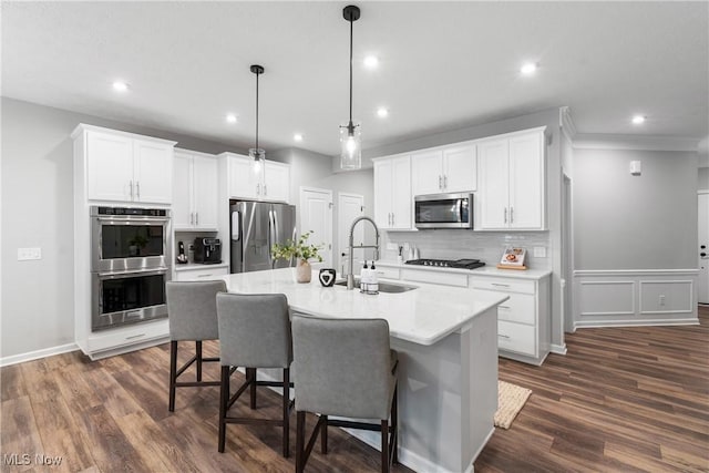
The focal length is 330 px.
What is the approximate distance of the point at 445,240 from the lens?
14.8 feet

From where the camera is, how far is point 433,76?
2.88 meters

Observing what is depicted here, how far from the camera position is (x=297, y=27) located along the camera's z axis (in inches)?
85.7

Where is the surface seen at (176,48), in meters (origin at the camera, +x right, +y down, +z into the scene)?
(-1.31, -1.38, 2.42)

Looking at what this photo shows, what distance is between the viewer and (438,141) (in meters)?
4.58

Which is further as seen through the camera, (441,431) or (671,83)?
(671,83)

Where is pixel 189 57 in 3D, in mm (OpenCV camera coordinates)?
(-1271, -1387, 2543)

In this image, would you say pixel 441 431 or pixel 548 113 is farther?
pixel 548 113

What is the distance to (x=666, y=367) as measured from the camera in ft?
10.7

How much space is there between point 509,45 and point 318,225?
3922mm

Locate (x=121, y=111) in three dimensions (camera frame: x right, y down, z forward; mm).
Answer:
(-2614, -1403, 3689)

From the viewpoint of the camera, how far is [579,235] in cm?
468

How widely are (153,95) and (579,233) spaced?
219 inches

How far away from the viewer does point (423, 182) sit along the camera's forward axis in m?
4.35

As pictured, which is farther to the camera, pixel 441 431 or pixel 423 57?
pixel 423 57

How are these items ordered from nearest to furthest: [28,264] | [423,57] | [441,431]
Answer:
[441,431]
[423,57]
[28,264]

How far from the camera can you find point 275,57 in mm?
2553

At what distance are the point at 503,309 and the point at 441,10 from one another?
2784 mm

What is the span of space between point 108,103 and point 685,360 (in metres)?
6.62

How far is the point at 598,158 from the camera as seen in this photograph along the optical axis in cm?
470

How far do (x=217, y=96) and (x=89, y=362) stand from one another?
3043 millimetres

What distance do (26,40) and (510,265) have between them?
15.2ft

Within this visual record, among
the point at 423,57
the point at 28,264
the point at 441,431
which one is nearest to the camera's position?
the point at 441,431
